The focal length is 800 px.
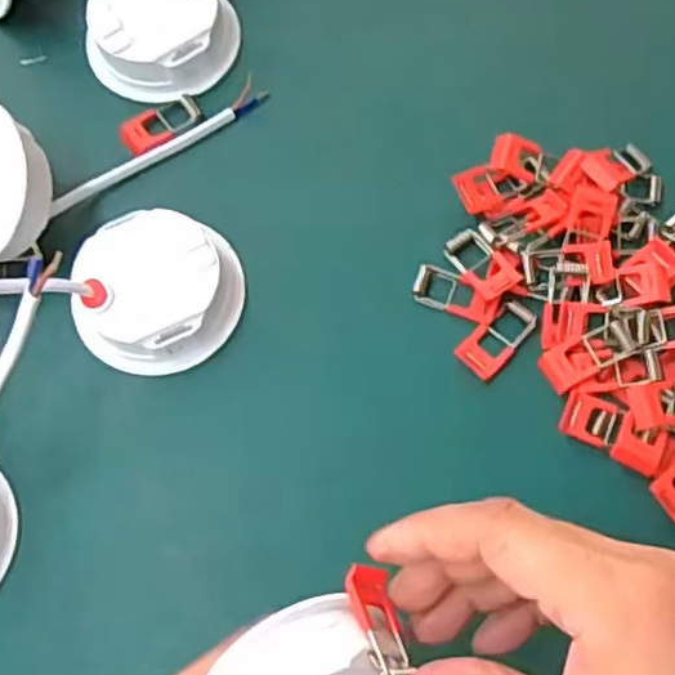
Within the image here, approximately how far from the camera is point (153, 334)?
0.328 m

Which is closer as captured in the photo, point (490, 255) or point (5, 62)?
point (490, 255)

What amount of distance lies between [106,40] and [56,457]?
191 mm

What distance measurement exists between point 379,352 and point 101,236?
0.415 ft

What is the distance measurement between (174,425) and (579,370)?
0.169 metres

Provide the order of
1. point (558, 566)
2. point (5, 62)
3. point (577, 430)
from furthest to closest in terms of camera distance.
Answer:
1. point (5, 62)
2. point (577, 430)
3. point (558, 566)

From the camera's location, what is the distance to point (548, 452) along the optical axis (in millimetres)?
321

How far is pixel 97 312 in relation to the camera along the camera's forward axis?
33.1 cm

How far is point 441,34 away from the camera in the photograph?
0.399 metres

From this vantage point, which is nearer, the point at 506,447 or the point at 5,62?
the point at 506,447

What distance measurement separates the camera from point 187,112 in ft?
1.275

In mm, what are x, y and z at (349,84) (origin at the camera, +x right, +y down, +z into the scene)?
(6, -120, 389)

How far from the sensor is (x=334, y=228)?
36.3 centimetres

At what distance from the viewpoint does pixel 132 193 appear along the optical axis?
37.1 cm

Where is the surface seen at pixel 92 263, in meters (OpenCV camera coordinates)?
(-0.100, -0.030, 0.337)

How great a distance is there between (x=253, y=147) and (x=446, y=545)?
9.00 inches

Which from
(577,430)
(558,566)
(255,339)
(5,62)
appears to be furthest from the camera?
(5,62)

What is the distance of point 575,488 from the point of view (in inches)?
12.39

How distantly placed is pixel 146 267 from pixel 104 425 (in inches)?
2.67

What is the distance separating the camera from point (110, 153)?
0.391 m

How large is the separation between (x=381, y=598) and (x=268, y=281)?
160 millimetres

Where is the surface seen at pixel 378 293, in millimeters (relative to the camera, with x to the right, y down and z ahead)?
(18, -19, 351)

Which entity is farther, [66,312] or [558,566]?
[66,312]
